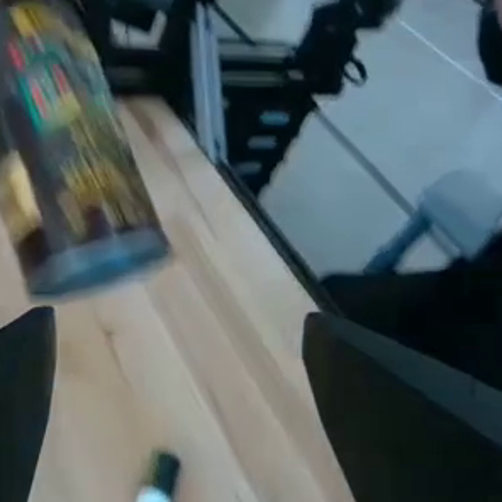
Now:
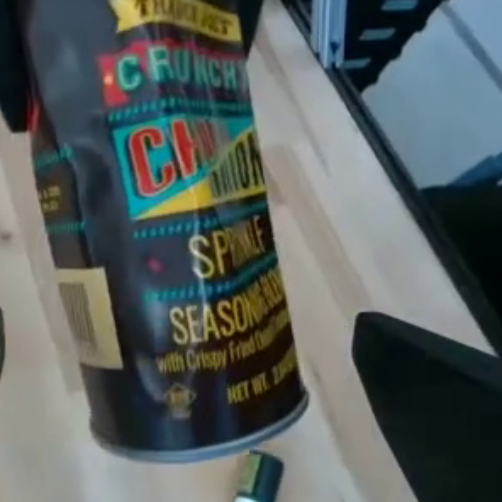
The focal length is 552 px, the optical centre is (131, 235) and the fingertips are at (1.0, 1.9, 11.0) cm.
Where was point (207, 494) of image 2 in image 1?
[112, 484]
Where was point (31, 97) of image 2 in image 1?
out of view
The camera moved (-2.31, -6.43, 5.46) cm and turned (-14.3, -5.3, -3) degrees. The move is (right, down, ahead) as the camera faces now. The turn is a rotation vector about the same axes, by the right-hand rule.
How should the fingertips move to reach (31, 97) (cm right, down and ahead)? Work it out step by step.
In image 1: out of view, so can't triangulate
Estimated depth ≈ 11.1 cm
Right of the camera = (x − centre x) × depth / focal length = (31 − 131) × 11.1 / 552 = -2.0 cm
Down from the camera = (y − centre y) × depth / focal length = (97 − 235) × 11.1 / 552 = -2.8 cm
From the fingertips = (right, down, depth) − fingertips = (-2.0, -2.8, 11.1) − (1.0, 1.9, 11.0) = (-3.0, -4.7, 0.1) cm
Would the fingertips close on that exact spot? no
